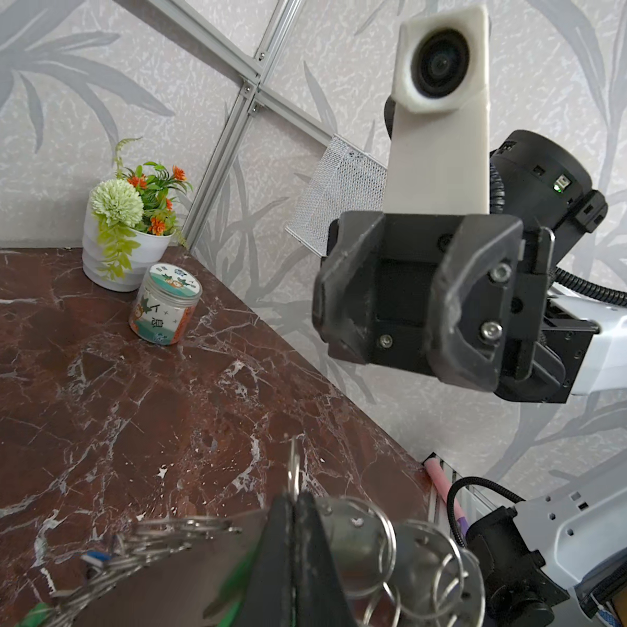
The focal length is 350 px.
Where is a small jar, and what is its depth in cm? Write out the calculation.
Pixel: (169, 292)
Edges: (147, 340), (180, 268)
Span in pixels = √((180 − 147)² + (340 − 268)²) = 79 px
Real span ≈ 11.3 cm
Depth = focal length × real span / span in pixels = 350 × 11.3 / 79 = 50.1 cm
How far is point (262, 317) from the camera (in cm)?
85.4
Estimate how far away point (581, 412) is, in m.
0.61
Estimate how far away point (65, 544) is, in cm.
29.0
